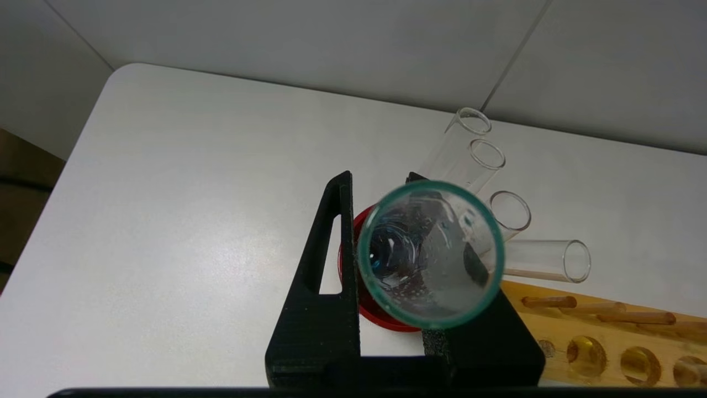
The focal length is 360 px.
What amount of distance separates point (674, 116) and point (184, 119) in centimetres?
45.0

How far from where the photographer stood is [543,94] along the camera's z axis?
31.2 centimetres

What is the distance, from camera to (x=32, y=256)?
1.045ft

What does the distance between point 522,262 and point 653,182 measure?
153 mm

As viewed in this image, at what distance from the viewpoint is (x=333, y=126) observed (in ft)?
1.17

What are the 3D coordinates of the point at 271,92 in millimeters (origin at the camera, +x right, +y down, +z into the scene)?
(-81, -107, 369)

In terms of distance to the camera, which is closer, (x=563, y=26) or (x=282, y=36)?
(x=563, y=26)

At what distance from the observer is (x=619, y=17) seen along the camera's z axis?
0.23 metres

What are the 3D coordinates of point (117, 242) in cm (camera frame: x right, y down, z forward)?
(-21.1, 4.2, 32.1)

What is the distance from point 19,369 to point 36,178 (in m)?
1.32

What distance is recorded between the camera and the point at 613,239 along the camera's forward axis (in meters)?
0.31

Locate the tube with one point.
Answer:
(430, 255)

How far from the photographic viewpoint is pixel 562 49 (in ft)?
0.85

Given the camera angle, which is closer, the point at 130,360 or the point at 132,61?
the point at 130,360

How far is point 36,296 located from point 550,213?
1.513 feet

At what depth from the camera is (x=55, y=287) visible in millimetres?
310

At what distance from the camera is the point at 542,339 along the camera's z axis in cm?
20.7
